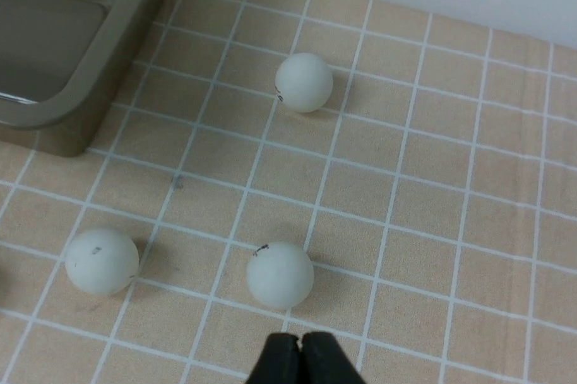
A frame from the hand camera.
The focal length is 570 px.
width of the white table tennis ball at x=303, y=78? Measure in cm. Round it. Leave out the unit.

4

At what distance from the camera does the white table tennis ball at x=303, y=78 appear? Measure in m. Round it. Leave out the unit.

0.38

